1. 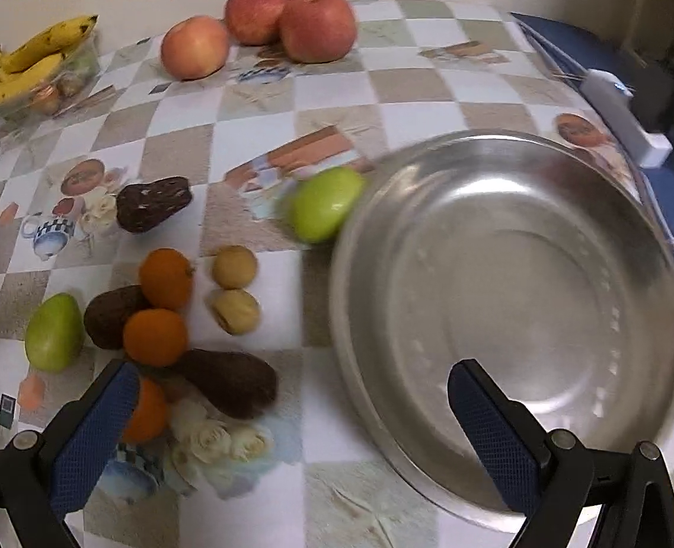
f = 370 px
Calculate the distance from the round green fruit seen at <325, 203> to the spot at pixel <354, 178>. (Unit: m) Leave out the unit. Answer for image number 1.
0.023
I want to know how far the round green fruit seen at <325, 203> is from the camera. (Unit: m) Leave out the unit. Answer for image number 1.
0.193
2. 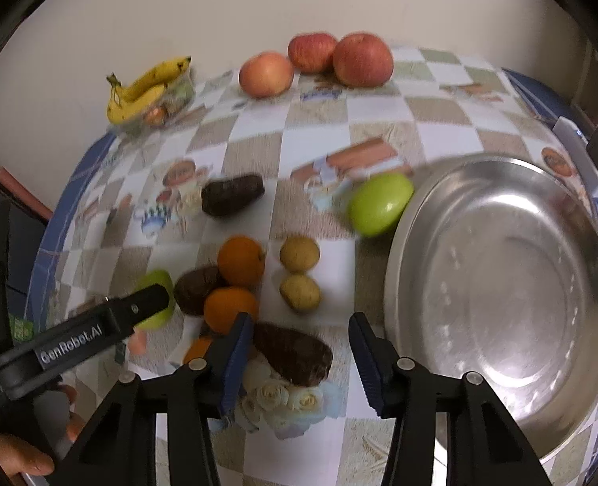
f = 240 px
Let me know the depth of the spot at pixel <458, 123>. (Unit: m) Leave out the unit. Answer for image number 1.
0.253
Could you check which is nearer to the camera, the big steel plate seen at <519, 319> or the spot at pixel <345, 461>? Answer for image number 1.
spot at pixel <345, 461>
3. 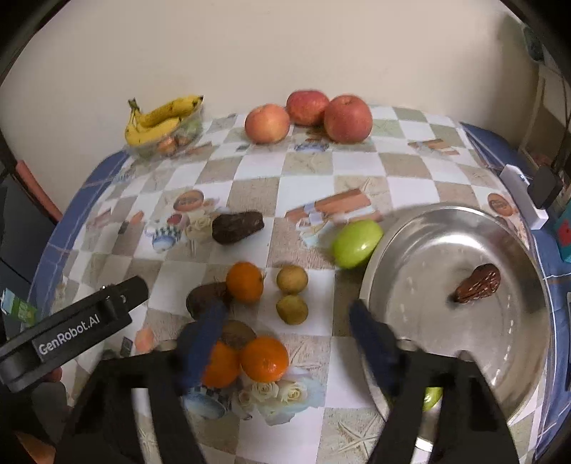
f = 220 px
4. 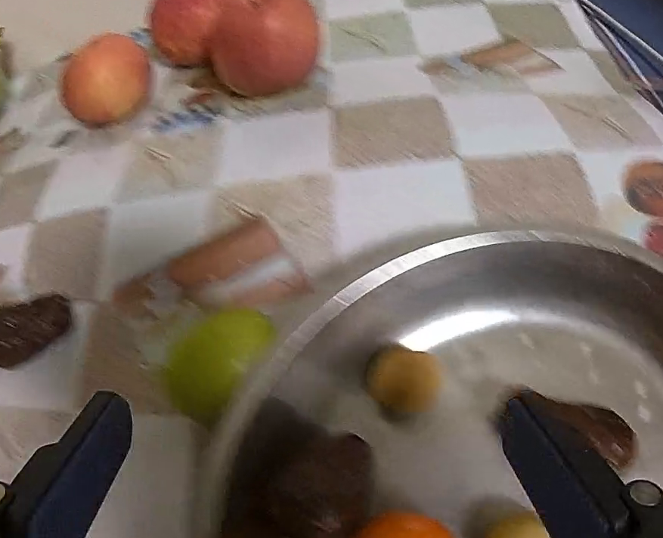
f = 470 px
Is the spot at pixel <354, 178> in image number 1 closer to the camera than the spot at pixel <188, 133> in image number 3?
yes
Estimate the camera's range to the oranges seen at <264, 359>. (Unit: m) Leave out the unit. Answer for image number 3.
0.139
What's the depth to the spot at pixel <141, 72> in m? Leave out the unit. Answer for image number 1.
0.340
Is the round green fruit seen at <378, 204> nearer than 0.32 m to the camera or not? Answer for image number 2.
yes
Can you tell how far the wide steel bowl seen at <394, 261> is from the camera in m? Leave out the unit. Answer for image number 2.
0.125
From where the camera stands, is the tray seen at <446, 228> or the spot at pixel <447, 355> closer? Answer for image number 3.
spot at pixel <447, 355>
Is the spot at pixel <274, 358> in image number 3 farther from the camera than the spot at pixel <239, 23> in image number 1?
no
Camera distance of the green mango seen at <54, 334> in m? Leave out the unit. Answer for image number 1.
0.164
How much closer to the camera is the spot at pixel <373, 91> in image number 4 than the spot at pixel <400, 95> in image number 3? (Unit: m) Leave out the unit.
0.048
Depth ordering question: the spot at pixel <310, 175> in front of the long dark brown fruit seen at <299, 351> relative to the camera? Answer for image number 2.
no
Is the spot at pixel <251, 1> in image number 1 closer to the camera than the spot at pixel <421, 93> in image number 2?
no
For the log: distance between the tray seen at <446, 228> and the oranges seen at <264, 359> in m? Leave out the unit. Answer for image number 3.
0.211
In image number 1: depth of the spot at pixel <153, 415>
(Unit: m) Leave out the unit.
0.154
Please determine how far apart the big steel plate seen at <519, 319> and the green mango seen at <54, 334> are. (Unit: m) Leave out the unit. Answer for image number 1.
0.273
